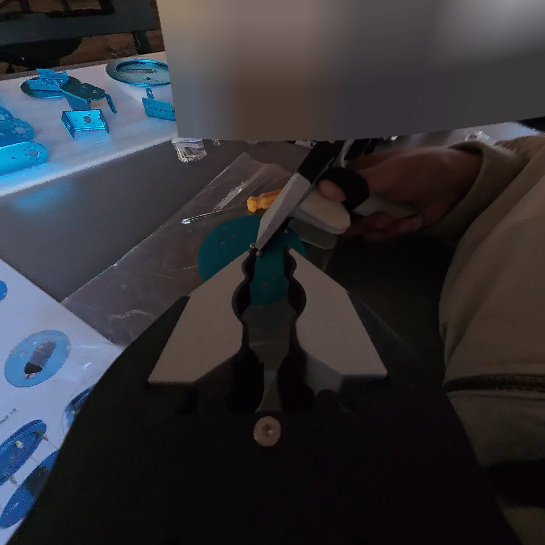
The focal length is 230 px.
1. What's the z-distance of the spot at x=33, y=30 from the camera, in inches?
30.0 in.
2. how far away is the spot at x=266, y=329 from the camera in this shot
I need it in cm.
19.4 cm.
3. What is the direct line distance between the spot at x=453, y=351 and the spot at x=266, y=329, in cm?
14.0 cm.
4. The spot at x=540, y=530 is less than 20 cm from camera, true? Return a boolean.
True
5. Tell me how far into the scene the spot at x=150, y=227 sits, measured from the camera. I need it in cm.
24.1 cm.
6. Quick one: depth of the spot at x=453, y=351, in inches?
6.6 in.
